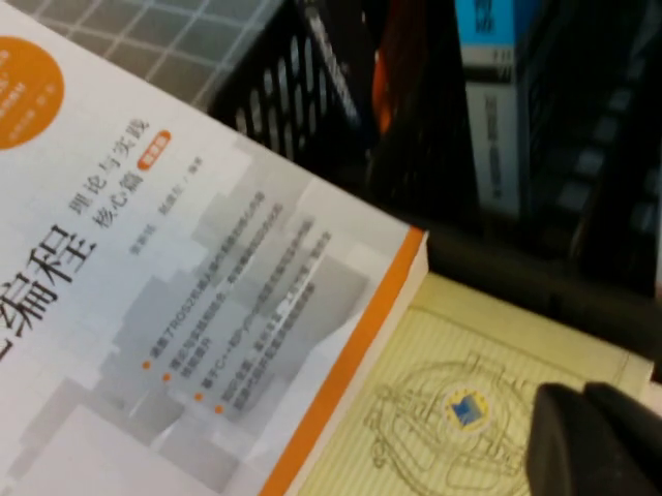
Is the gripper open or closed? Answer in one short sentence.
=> It's hard to tell, because only a blurry dark shape shows at the lower right edge.
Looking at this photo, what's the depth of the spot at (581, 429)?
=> 9.5 cm
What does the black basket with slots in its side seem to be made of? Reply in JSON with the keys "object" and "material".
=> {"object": "black basket", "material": "plastic"}
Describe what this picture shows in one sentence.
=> A white book with Chinese text and an orange edge lies beside a pale yellow book or pad with a line drawing on it, with black plastic baskets behind them and a blurry dark shape in the lower right corner.
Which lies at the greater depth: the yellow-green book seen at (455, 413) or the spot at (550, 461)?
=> The yellow-green book seen at (455, 413)
